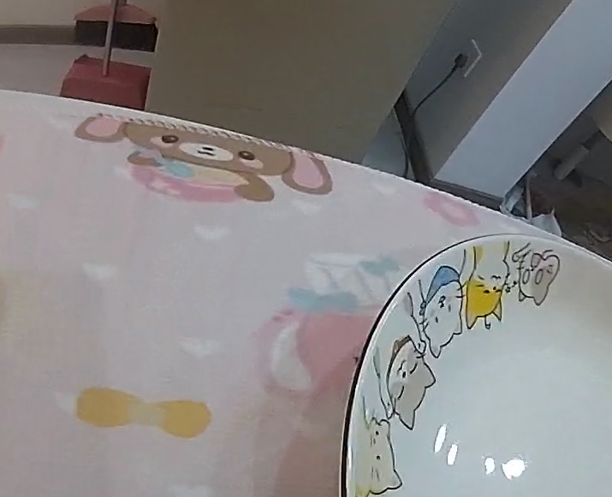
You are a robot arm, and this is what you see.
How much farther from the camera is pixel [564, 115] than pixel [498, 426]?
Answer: 1063 millimeters
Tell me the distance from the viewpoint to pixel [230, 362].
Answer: 143 millimeters
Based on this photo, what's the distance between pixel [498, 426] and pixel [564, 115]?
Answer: 1285 millimeters
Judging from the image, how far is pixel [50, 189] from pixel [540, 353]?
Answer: 182 millimeters
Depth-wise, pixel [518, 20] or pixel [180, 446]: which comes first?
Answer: pixel [180, 446]
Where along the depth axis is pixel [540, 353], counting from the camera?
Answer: 177 millimeters
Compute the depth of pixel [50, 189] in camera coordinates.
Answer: 162 millimeters
